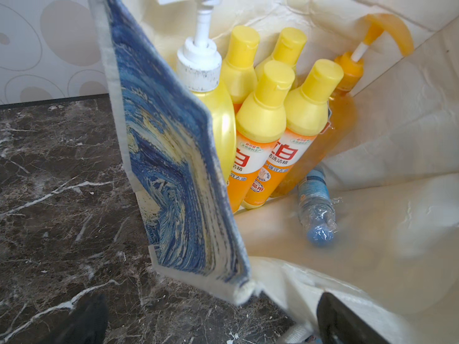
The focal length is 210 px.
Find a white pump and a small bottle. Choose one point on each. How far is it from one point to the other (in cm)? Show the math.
White pump: at (198, 56), depth ~ 15.0 cm
Small bottle: at (316, 211), depth ~ 30.2 cm
Difference in the image plane ~ 20.3 cm
Depth difference = 30.2 - 15.0 = 15.2 cm
Total distance = sqrt(difference in the image plane**2 + depth difference**2) = sqrt(20.3**2 + 15.2**2) = 25.4 cm
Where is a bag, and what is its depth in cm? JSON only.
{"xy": [445, 96], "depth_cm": 21.1}
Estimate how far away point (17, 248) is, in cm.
29.3
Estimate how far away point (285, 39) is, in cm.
20.8
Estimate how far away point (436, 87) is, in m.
0.214
